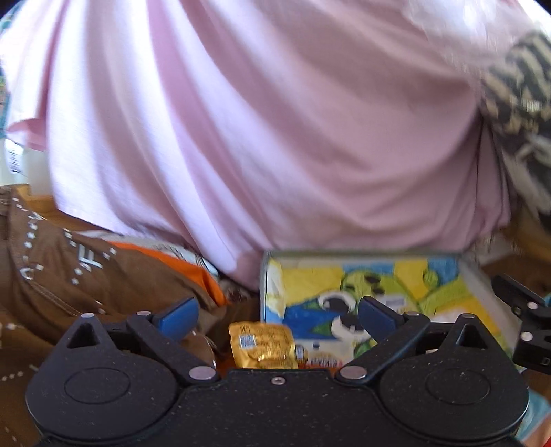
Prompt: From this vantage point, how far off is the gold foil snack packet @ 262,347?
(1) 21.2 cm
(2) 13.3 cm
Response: (1) 21.2 cm

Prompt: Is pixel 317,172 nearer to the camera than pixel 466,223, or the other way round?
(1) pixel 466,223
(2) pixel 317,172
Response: (2) pixel 317,172

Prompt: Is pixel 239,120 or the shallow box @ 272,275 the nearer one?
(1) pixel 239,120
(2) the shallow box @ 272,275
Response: (1) pixel 239,120

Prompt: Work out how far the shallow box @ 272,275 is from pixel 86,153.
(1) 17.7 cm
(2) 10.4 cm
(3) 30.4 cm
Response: (3) 30.4 cm

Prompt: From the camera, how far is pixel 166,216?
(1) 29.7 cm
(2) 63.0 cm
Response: (1) 29.7 cm

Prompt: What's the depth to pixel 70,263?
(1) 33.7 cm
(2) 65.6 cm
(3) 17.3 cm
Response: (3) 17.3 cm

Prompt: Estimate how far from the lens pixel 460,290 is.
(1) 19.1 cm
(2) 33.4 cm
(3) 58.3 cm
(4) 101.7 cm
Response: (2) 33.4 cm

